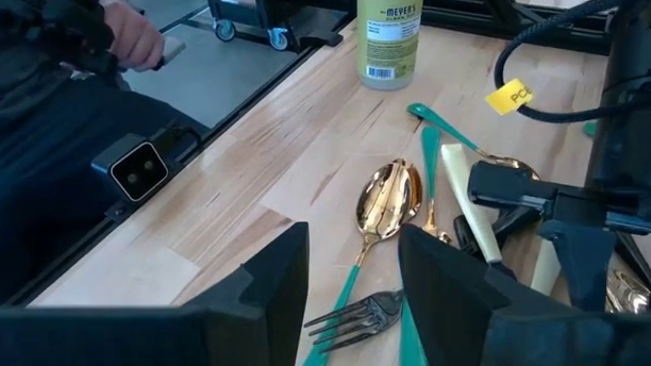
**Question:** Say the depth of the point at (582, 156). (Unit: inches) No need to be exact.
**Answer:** 13 in

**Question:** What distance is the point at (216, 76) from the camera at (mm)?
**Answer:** 1910 mm

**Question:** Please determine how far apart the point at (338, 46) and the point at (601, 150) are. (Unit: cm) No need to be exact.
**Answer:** 38 cm

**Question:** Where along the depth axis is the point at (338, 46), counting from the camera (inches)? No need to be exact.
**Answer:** 19 in

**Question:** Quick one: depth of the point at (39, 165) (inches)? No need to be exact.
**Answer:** 19 in

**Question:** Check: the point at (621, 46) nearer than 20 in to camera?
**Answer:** Yes

